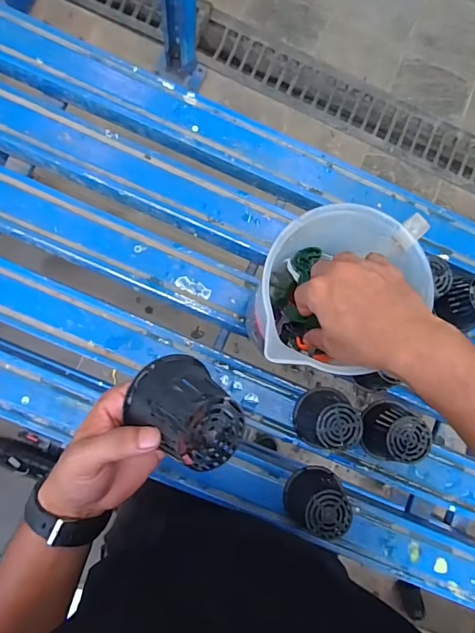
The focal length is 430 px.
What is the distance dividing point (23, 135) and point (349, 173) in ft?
1.45

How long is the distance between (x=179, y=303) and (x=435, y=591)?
1.648 ft

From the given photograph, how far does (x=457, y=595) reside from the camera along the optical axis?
558 mm

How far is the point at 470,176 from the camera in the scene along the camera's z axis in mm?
1554

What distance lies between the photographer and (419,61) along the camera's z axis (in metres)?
1.53

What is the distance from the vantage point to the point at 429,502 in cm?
58.1

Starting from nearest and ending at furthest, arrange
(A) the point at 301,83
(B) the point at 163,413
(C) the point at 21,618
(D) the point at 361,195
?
(B) the point at 163,413
(C) the point at 21,618
(D) the point at 361,195
(A) the point at 301,83

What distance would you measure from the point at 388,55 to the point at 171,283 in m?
1.45

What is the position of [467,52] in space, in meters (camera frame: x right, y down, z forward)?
(0.845, -0.972, 1.597)

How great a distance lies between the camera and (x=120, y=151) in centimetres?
57.6

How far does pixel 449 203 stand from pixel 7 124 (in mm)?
1423

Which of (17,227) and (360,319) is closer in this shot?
(360,319)

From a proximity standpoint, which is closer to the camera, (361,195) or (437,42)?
(361,195)

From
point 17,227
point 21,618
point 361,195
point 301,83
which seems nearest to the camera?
point 21,618

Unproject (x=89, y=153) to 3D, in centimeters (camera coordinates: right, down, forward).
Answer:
(-19.3, -21.3, 56.5)

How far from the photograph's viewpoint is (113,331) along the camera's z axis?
55.3cm

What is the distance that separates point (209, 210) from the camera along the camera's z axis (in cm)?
58.4

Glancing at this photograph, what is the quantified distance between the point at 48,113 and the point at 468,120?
1.54m

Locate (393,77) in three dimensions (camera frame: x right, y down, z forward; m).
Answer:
(0.550, -0.845, 1.532)

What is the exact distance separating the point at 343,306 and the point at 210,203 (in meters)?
0.30

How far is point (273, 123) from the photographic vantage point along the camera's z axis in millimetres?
1444

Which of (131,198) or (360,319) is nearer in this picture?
(360,319)

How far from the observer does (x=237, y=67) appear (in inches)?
60.16
